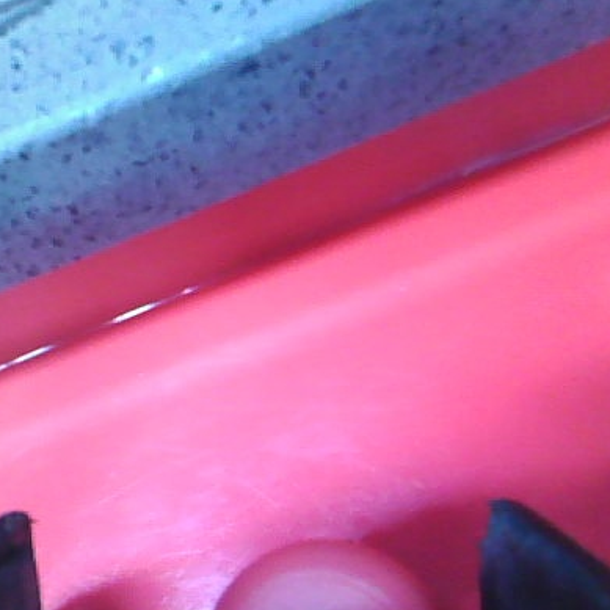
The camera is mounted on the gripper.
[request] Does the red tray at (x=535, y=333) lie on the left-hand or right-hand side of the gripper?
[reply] right
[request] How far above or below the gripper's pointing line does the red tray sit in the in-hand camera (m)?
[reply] 0.009m up relative to the gripper axis.
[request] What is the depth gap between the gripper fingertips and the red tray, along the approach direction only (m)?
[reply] 0.083m along the approach axis.
